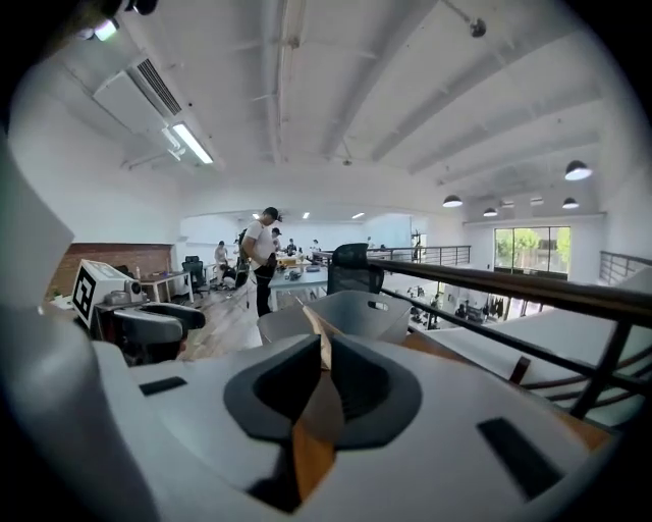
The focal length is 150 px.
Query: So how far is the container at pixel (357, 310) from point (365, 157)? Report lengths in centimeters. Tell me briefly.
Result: Straight-line distance, the container at pixel (357, 310) to point (365, 157): 467 cm.
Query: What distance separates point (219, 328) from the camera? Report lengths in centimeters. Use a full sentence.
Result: Point (219, 328) lies at roughly 194 cm from the camera.
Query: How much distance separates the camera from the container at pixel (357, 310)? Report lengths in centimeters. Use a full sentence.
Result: Relative to the camera, the container at pixel (357, 310) sits at a depth of 53 cm.
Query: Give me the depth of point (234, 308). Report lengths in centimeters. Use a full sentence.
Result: Looking through the camera, point (234, 308) is about 277 cm away.
